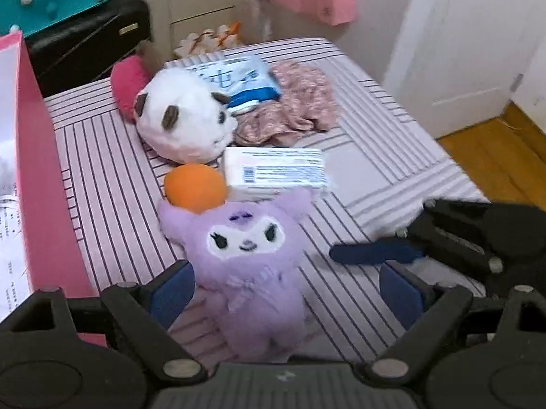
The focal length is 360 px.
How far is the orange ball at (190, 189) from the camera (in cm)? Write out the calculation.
Real span: about 4.7 cm
Opposite edges: (164, 189), (228, 189)
Apparent span = 228 - 164 = 64 px
Distance = focal length * real span / apparent span = 360 * 4.7 / 64 = 26.4 cm
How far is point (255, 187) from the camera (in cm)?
26.5
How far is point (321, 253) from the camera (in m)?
0.258
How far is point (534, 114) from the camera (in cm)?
136.5
